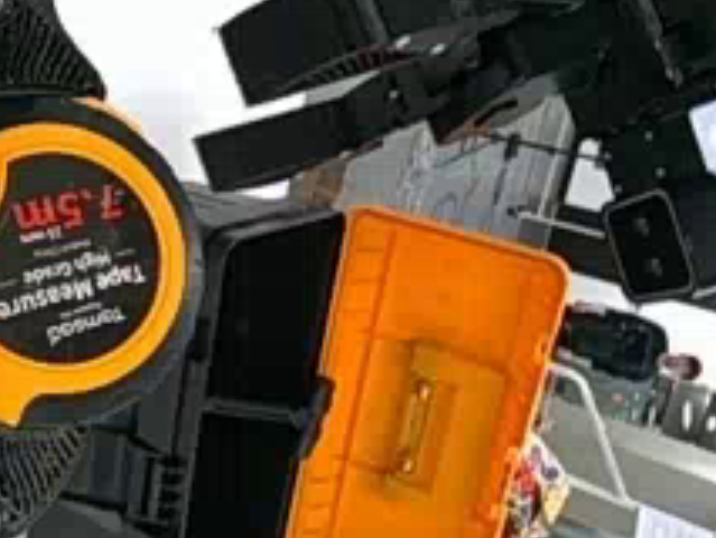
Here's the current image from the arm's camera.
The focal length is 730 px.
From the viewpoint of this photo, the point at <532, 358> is 56.3 cm away.
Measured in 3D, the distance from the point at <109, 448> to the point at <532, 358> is 31.3 cm.
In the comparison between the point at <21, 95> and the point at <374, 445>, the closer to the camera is the point at <21, 95>.
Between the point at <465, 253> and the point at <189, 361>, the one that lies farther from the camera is the point at <465, 253>.
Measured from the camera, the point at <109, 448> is 47.2 cm away.
